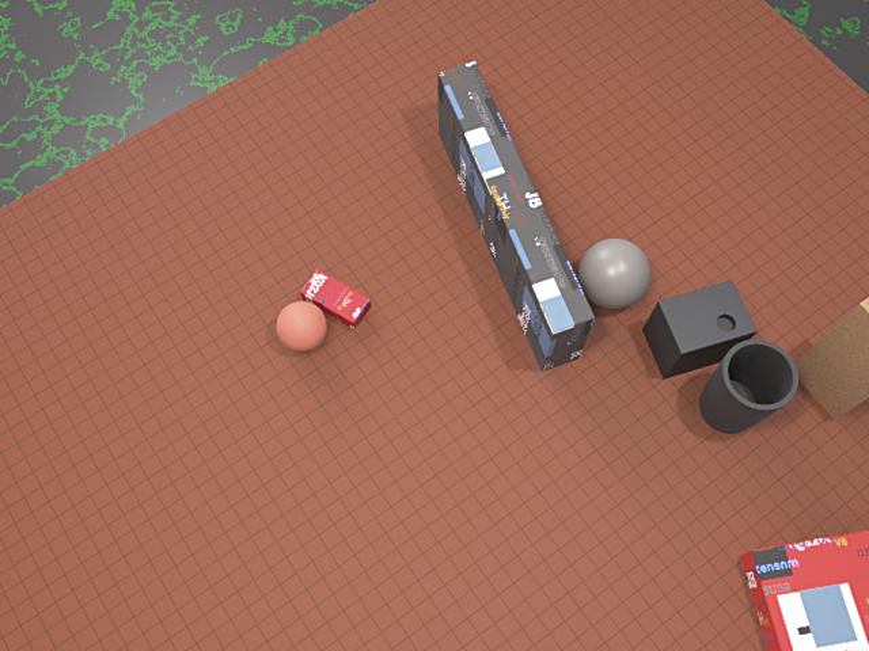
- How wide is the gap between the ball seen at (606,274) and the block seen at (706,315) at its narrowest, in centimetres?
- 1.6 cm
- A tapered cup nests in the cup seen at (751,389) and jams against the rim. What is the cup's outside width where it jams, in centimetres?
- 4.5 cm
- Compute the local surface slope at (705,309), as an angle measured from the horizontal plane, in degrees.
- 0°
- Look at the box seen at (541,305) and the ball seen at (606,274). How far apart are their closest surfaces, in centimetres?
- 2.0 cm
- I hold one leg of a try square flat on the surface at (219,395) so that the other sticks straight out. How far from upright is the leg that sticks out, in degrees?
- 0°
